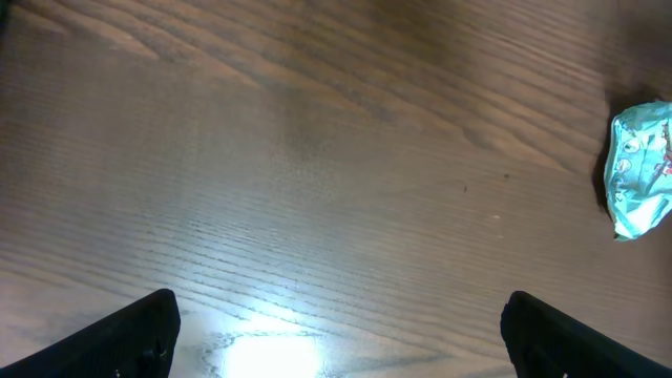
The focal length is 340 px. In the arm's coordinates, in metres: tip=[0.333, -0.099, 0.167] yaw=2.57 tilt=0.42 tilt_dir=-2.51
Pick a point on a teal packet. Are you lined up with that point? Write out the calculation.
Teal packet: at (637, 169)
Going straight down, the gripper lands at: (302, 217)
Error right in the picture ≈ 0.274 m
Error up in the picture ≈ 0.040 m
Picture right, in the arm's axes = (cos(yaw), sin(yaw)) = (cos(2.57), sin(2.57)) = (-0.841, 0.541)
Picture up, in the arm's axes = (-sin(yaw), cos(yaw)) = (-0.541, -0.841)
Move = error right × picture right + error up × picture up = 0.274 × (-0.841, 0.541) + 0.040 × (-0.541, -0.841) = (-0.252, 0.115) m
New position = tip + move = (0.333, -0.099) + (-0.252, 0.115) = (0.081, 0.016) m
Length of the move = √((-0.252)² + 0.115²) = 0.277 m
Lined up (within 0.02 m)? 0.277 ≥ 0.02, so no
